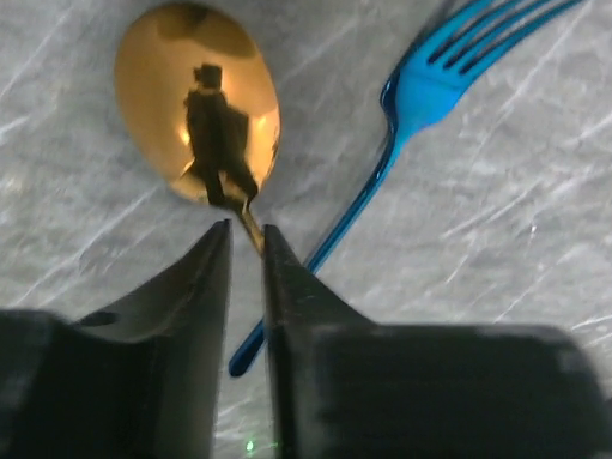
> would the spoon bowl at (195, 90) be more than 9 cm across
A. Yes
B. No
B
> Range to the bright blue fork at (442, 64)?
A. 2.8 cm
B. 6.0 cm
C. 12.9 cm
C
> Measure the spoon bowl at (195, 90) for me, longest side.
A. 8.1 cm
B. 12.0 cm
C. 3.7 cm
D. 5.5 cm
D
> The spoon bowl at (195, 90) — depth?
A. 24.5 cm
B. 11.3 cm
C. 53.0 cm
B
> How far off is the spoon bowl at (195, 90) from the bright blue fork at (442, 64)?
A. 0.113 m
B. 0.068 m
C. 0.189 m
B
